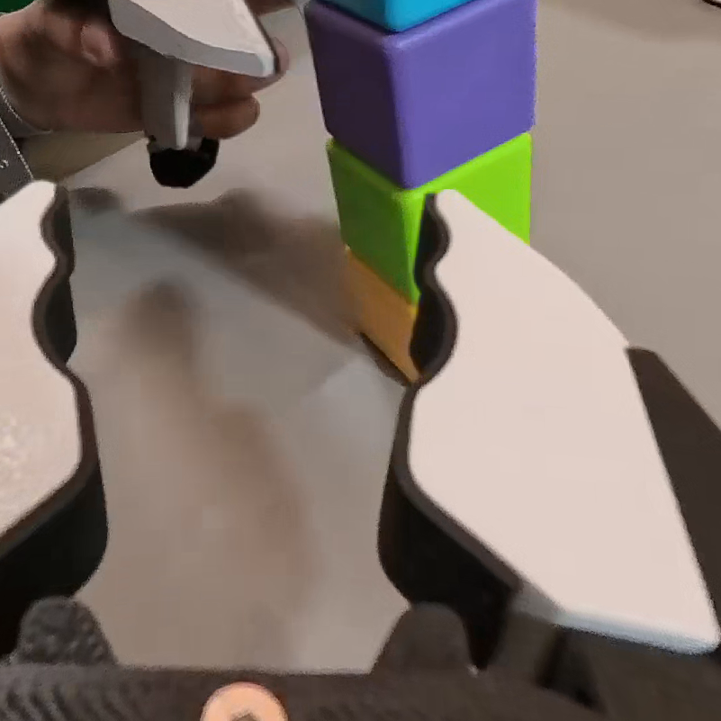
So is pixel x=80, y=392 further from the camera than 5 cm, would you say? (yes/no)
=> Yes
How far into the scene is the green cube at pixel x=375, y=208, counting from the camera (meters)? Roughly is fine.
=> Approximately 0.19 m
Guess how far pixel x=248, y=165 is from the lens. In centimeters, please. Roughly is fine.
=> Approximately 35 cm
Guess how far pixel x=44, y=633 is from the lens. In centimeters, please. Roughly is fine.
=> Approximately 6 cm
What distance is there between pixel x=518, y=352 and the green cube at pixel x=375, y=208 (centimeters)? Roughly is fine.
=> Approximately 11 cm
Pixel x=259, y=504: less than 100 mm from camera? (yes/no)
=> No
